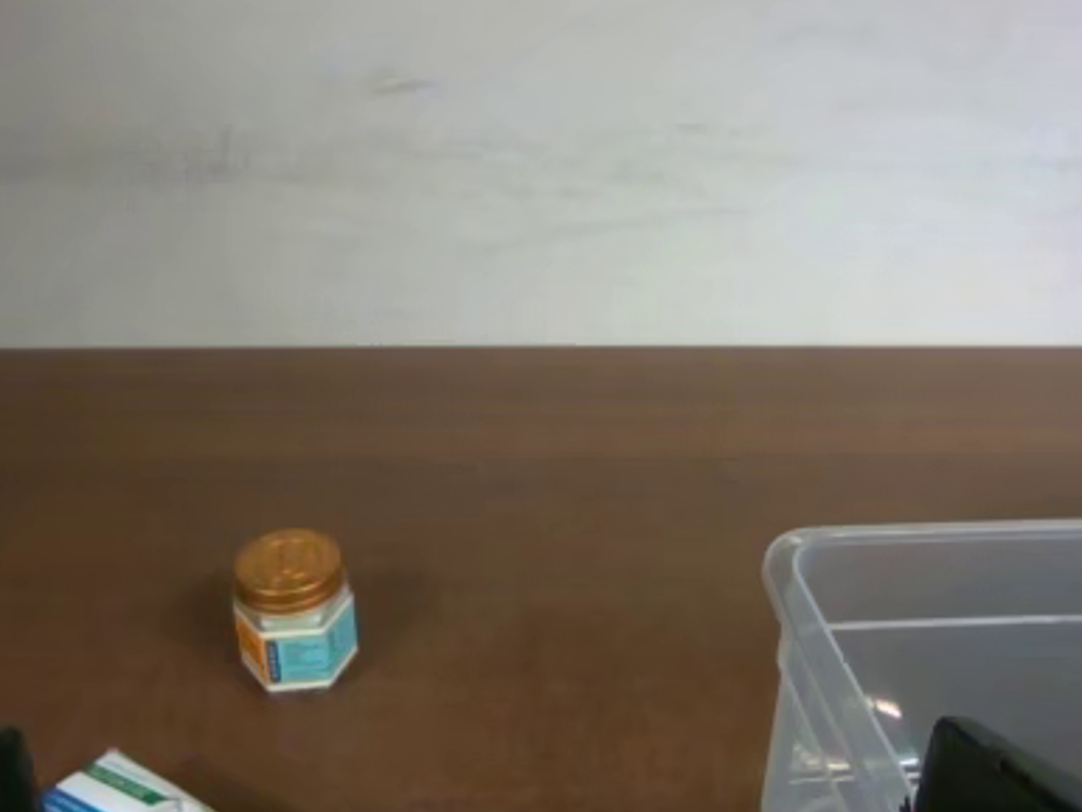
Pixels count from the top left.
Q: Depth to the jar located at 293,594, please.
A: The camera is 32.4 cm from the jar located at 293,594.
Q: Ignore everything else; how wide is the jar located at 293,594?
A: Something like 4.2 cm.
